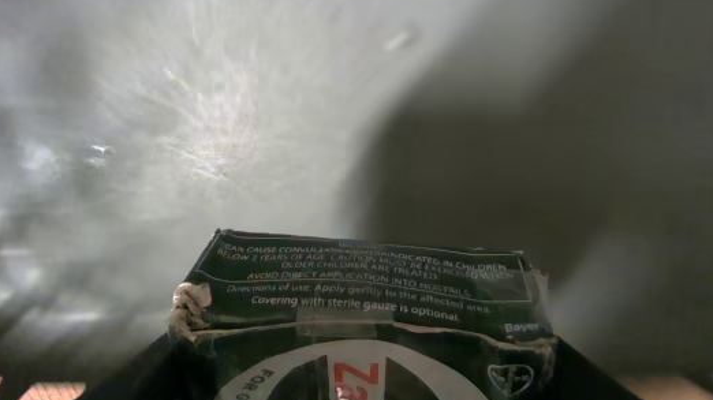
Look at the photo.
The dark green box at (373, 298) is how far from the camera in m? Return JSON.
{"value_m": 0.075}

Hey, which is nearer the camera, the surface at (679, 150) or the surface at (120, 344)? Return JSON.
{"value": "surface at (679, 150)"}

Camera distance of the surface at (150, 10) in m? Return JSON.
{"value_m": 0.123}

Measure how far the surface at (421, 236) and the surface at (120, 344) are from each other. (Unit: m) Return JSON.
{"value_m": 0.122}

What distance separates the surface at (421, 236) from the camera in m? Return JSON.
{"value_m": 0.150}

